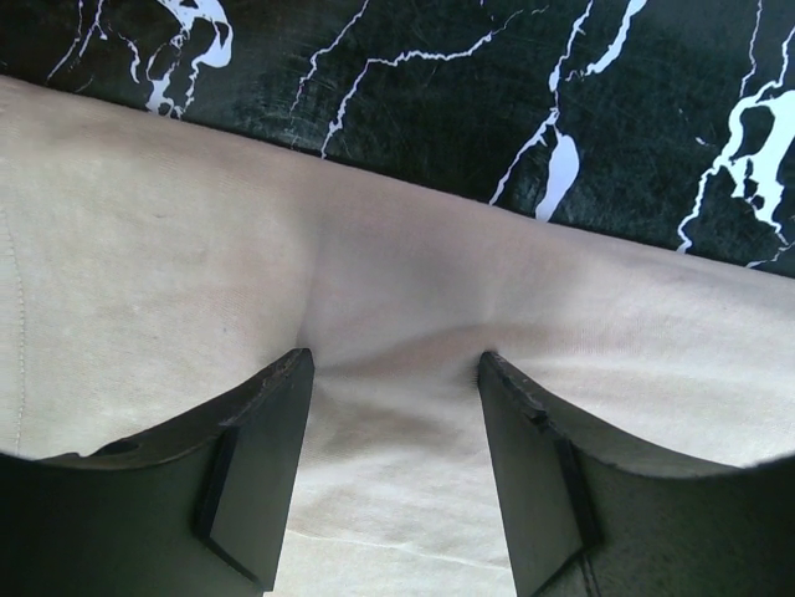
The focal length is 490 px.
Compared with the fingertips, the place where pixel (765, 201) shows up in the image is higher.
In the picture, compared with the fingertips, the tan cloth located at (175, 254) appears higher.
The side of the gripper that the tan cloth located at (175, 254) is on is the left.
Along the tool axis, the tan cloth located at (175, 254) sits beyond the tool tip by 2 cm.
